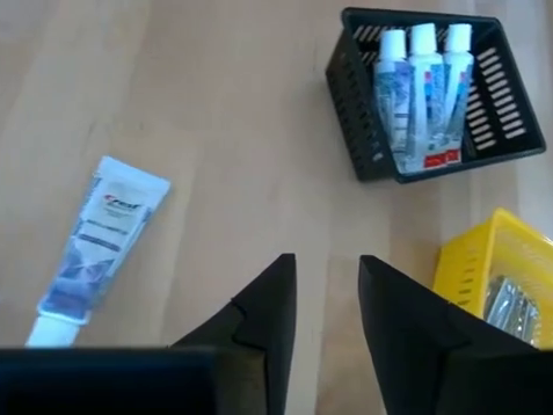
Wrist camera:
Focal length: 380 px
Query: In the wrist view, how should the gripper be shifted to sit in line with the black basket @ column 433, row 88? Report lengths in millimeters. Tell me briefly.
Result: 85 mm right and 41 mm up, then it's aligned.
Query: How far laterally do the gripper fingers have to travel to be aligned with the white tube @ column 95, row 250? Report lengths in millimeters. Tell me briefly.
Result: Probably 103 mm left.
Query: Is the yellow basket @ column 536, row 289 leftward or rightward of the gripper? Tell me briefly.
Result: Right, judging by the image.
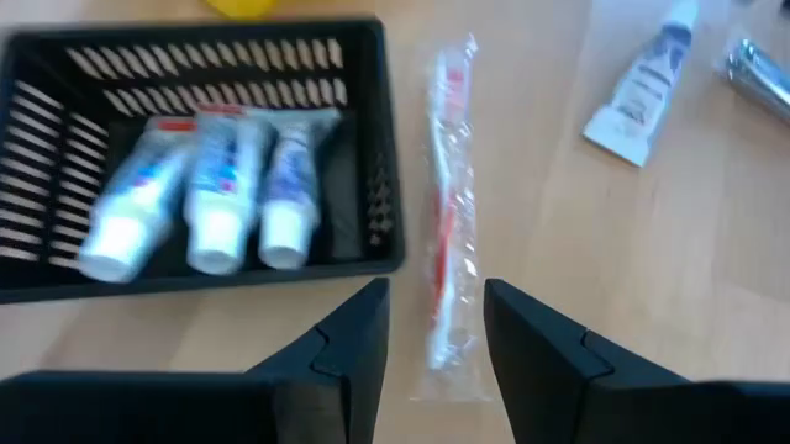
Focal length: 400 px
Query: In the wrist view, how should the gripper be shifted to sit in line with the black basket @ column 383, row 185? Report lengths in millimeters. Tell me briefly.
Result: 17 mm left and 16 mm up, then it's aligned.
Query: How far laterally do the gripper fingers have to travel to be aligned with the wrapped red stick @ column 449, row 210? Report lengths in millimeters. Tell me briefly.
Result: Probably 15 mm right.
